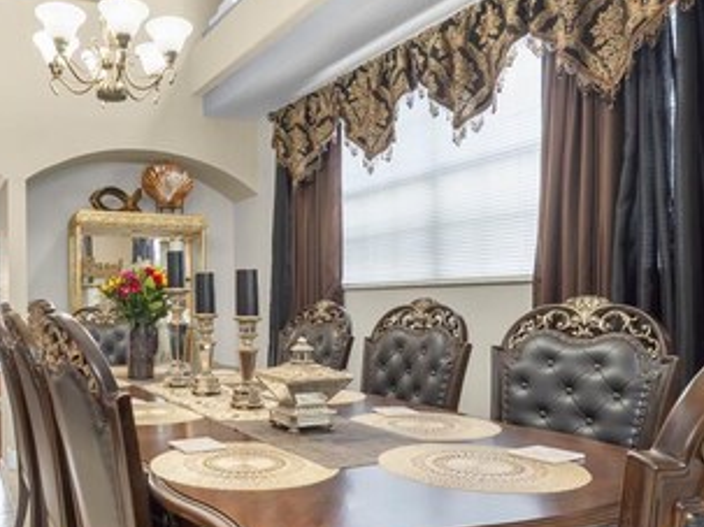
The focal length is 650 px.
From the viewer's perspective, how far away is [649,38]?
2.71 metres

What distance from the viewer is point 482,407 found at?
11.7ft

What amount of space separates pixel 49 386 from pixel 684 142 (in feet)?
7.35

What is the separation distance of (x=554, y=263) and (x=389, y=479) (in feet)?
6.09

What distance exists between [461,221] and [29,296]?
121 inches

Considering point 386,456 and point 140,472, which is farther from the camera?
point 386,456

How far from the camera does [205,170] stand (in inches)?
204

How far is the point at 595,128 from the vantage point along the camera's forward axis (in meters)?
2.91

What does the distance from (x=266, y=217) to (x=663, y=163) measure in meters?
3.14

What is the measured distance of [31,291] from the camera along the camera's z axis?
480cm

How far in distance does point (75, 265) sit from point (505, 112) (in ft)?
10.6

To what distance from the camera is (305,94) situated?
4.75m

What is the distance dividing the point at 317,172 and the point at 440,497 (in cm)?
356

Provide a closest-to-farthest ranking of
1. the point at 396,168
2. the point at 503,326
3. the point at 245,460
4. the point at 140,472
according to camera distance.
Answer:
the point at 140,472 < the point at 245,460 < the point at 503,326 < the point at 396,168

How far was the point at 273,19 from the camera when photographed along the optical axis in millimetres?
3872

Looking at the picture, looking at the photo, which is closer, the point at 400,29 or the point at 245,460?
the point at 245,460

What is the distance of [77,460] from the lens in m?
1.27

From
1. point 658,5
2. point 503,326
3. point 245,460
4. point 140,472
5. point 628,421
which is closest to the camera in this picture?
point 140,472

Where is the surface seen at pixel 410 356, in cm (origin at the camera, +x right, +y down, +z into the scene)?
(21, 38, 269)

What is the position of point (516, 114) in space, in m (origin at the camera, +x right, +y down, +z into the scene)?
(0.74, -0.69, 3.45)

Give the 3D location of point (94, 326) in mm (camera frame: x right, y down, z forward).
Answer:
(-1458, 352, 3472)

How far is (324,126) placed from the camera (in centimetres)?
452

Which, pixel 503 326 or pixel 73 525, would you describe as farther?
pixel 503 326
